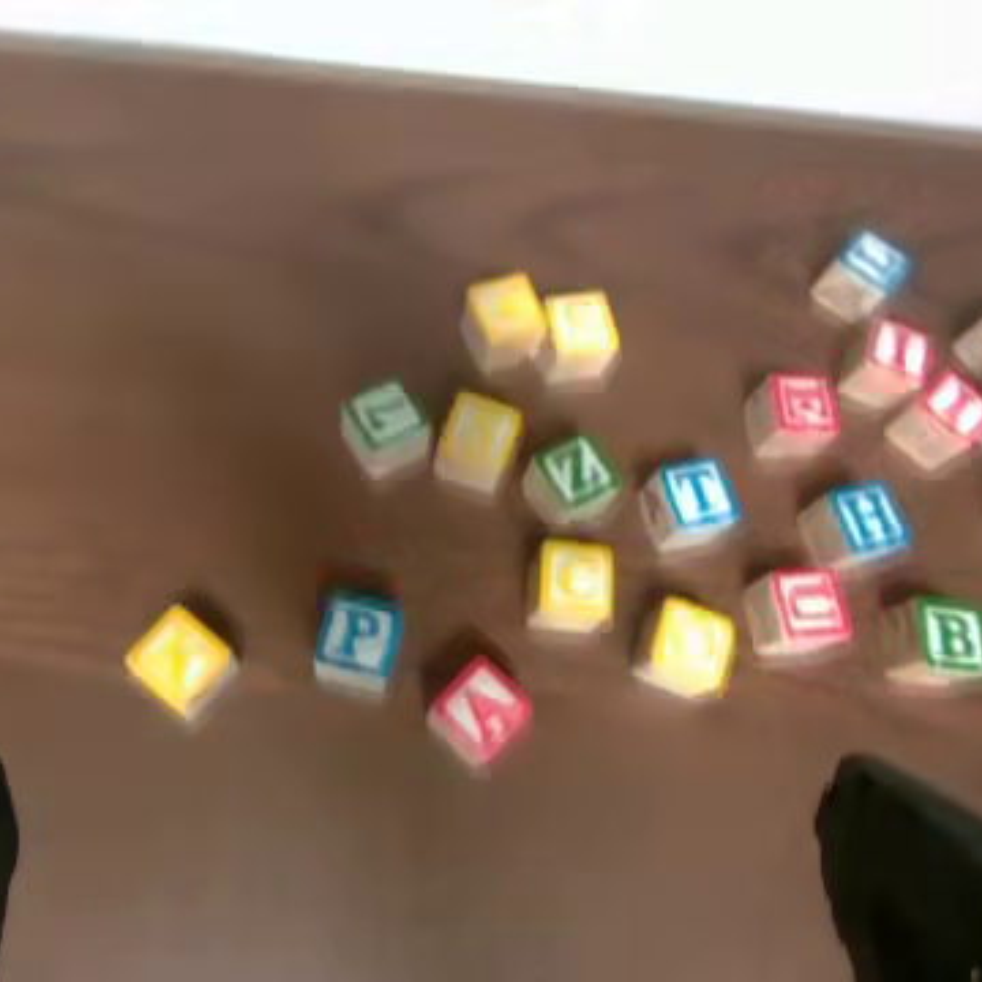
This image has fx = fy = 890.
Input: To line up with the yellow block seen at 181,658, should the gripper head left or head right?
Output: left
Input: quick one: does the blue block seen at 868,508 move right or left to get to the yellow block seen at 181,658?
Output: left
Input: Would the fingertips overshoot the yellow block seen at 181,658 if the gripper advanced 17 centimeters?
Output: no
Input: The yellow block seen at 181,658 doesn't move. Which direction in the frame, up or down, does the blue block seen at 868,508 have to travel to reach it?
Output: down
